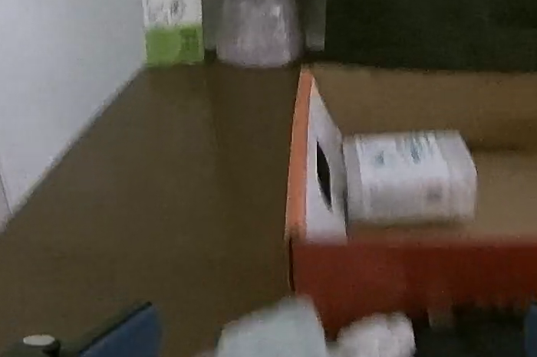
### To get the cotton swab pack more centred, should the arm rotate the camera a bit right?
Yes

### A person stands in front of the camera, facing it. Which of their hands, right or left, is nearer to the cotton swab pack?
Left

